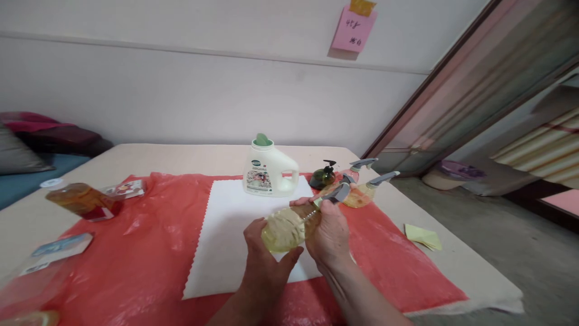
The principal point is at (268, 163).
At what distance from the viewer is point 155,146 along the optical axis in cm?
64.1

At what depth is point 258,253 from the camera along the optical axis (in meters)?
0.214

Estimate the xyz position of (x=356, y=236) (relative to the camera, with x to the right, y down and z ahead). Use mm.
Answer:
(252, 277, 408)

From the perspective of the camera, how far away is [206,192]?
49.9cm

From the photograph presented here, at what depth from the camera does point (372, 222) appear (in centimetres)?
44.7

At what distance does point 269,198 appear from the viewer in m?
0.504

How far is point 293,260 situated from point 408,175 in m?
1.821

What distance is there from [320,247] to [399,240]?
14.85 inches

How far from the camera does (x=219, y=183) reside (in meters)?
0.544

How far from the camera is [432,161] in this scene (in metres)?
1.300

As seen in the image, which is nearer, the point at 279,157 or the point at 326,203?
the point at 326,203

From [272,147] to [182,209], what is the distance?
1.198 feet

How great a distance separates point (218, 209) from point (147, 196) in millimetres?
237

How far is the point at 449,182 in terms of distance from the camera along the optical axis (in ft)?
4.055

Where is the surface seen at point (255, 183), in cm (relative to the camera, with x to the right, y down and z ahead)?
(-4.1, 8.4, 45.4)

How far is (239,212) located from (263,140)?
0.995 ft

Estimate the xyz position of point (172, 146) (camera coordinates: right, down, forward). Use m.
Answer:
(-0.429, -0.102, 0.641)

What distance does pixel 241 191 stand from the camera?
0.515 meters

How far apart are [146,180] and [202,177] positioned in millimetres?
186
